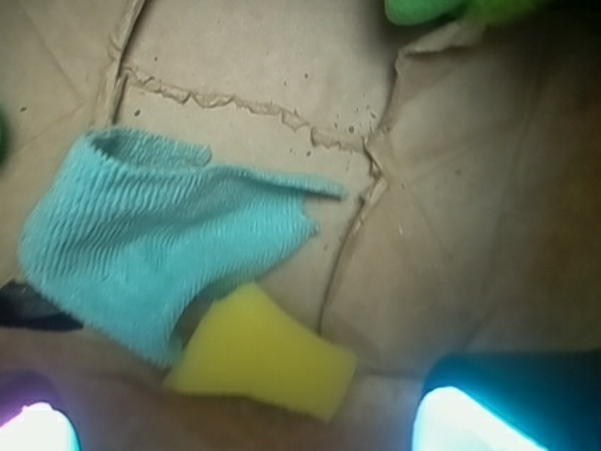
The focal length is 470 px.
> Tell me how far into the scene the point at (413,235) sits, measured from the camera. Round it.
roughly 19 centimeters
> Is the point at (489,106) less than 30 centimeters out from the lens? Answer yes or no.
yes
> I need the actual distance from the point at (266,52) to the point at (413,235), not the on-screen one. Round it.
roughly 9 centimeters
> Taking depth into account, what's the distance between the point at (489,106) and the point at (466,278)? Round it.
roughly 7 centimeters
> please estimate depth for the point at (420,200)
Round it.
roughly 19 centimeters
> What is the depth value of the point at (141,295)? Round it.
roughly 15 centimeters
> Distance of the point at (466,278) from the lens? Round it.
roughly 19 centimeters
